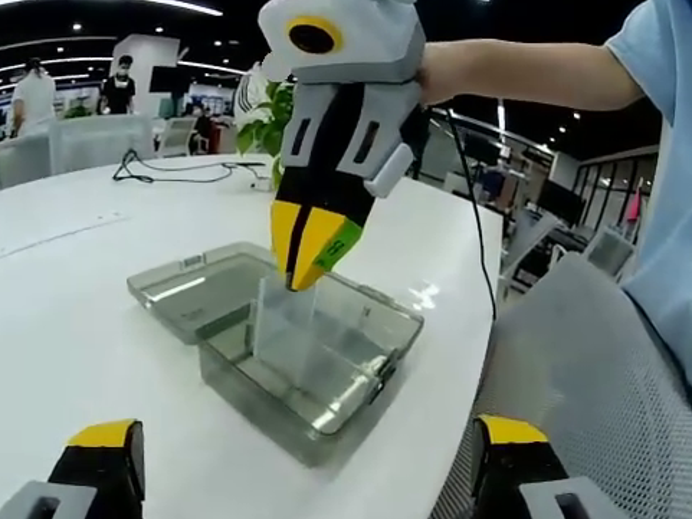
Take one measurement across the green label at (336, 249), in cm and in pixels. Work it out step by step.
Physical size ≈ 2.9 cm
Edges: (322, 267), (356, 225)
Size in pixels = sqrt((356 - 322)^2 + (267 - 225)^2) = 54 px
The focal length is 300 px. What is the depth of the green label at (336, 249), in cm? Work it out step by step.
Distance = focal length * physical size / size in pixels = 300 * 2.9 / 54 = 16.1 cm
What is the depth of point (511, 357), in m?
0.289
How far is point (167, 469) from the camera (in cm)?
14.7
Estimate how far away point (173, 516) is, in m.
0.122
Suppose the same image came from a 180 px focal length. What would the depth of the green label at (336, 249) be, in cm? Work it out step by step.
Distance = focal length * physical size / size in pixels = 180 * 2.9 / 54 = 9.7 cm
